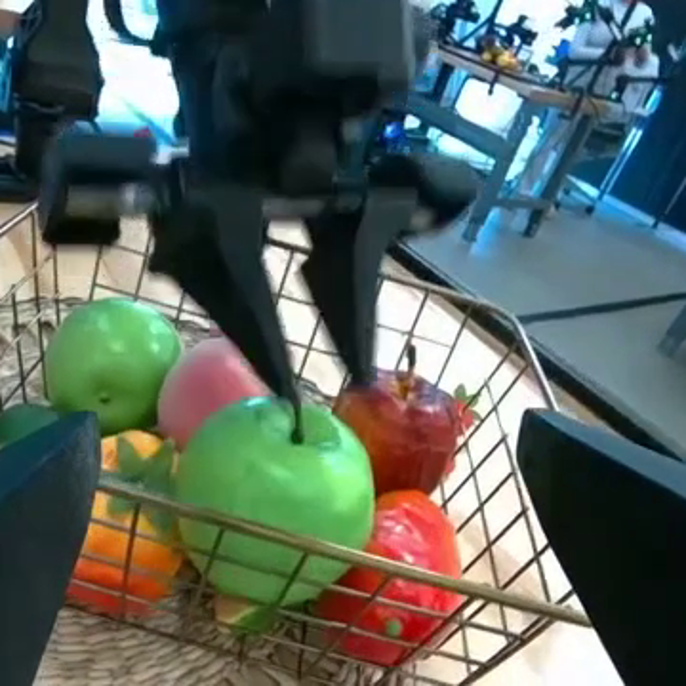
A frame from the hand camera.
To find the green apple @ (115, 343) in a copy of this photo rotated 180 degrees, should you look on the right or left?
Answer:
right
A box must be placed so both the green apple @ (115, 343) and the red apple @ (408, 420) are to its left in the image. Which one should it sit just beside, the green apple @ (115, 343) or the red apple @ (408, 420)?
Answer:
the red apple
